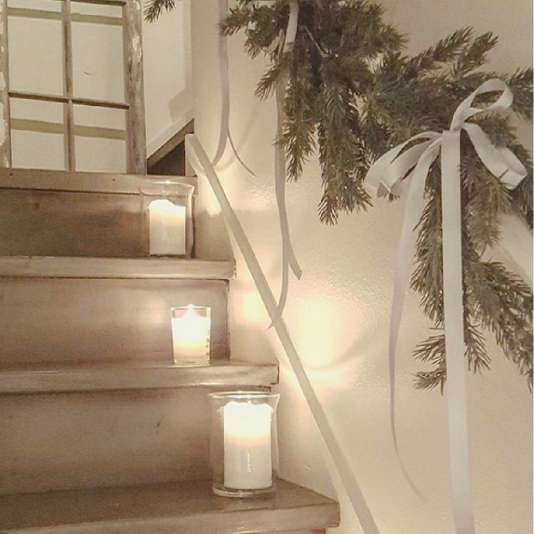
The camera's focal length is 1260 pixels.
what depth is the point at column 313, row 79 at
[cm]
170.2 cm
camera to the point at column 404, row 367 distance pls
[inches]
72.7 in
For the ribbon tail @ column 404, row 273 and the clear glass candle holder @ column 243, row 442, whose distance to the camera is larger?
the clear glass candle holder
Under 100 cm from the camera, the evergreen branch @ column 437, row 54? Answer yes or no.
no
